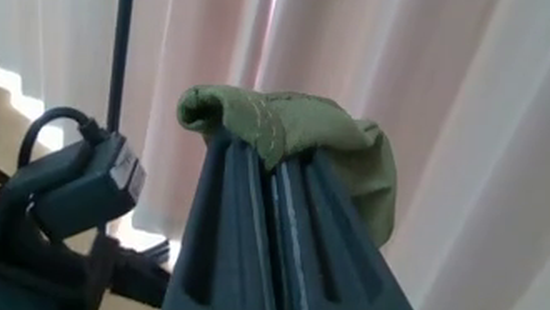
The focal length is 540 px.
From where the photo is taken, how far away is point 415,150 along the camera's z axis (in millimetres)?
721

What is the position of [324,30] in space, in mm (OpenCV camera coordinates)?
(64, -166, 734)

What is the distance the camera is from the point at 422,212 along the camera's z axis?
77.4cm

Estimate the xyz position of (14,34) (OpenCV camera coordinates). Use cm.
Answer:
(-61.9, -28.7, 122.7)

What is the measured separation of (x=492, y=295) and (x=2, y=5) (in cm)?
114.9

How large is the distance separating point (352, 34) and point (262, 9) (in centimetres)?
15.6

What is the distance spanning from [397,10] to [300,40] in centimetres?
12.9

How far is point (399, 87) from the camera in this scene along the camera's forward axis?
0.714 meters

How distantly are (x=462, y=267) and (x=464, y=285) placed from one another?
0.028 m

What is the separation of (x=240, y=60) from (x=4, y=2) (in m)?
0.680

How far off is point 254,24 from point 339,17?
0.514 ft

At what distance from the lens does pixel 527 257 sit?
2.305 feet

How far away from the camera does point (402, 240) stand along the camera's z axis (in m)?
0.820

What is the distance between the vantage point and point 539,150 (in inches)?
25.77

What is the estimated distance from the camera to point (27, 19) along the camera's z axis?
1.199 m

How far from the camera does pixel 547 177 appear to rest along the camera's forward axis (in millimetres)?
656

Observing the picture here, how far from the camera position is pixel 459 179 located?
73.0cm

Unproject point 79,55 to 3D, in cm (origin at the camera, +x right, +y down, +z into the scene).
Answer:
(-41.5, -21.0, 111.1)
